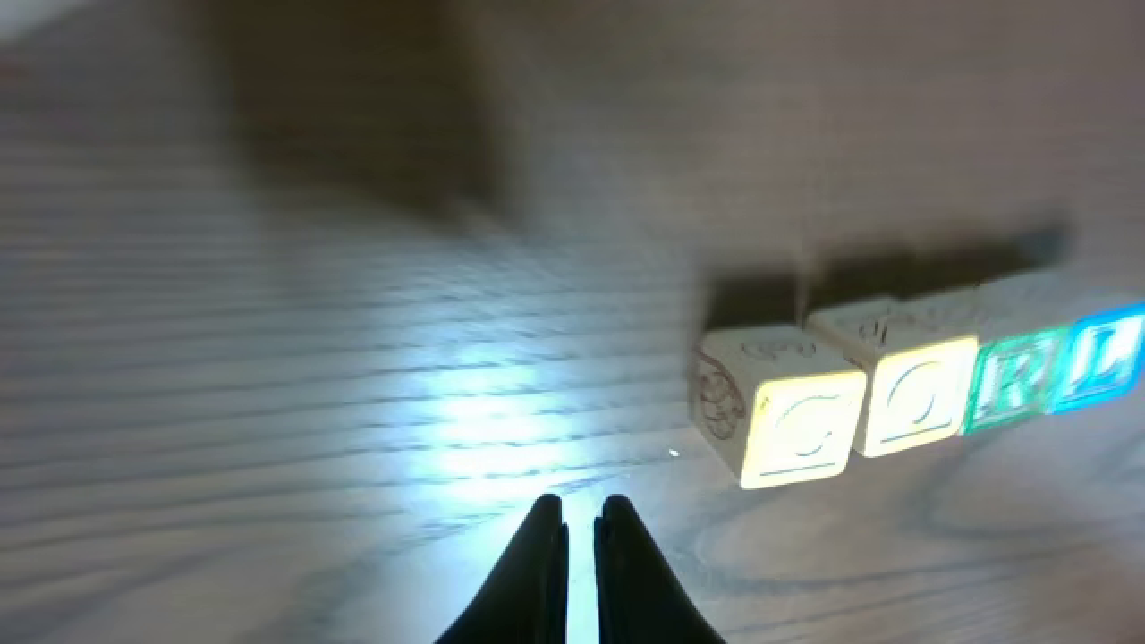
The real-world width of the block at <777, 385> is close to 4.3 cm.
